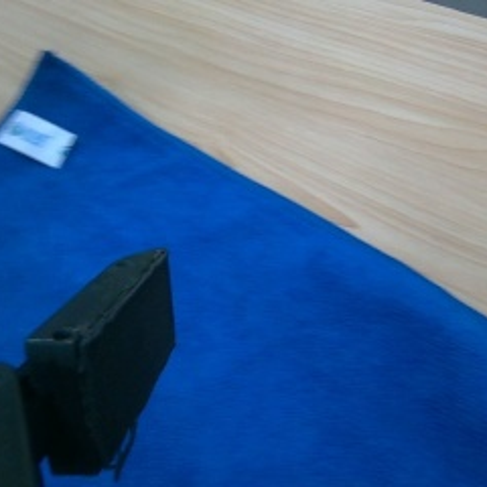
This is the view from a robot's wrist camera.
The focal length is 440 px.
Report the depth value at the small white tag. Give it in millimetres.
Answer:
231 millimeters
What is the maximum extent of the small white tag (millimetres)?
Answer:
36 millimeters
For a two-finger grasp, how wide is the small white tag (millimetres)?
Answer:
20 millimeters
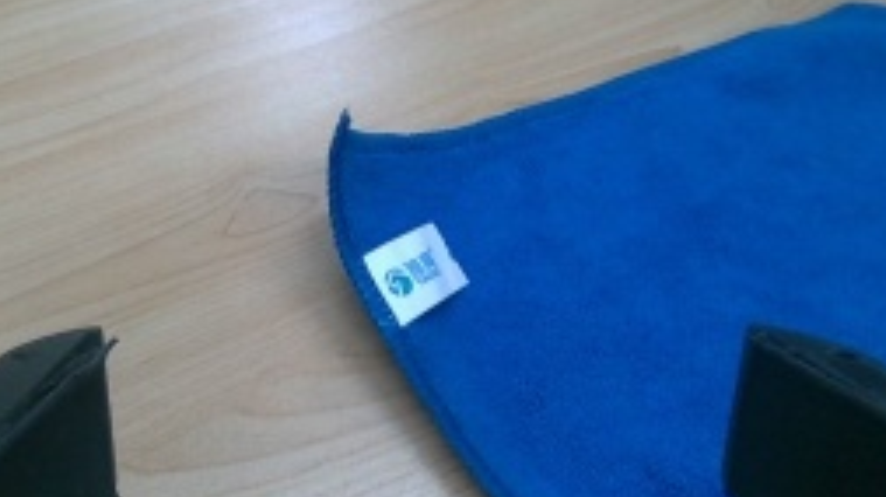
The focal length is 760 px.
Report the depth value at the small white label. Give it in millimetres.
Answer:
200 millimeters
For a two-finger grasp, how wide is the small white label (millimetres)?
Answer:
20 millimeters
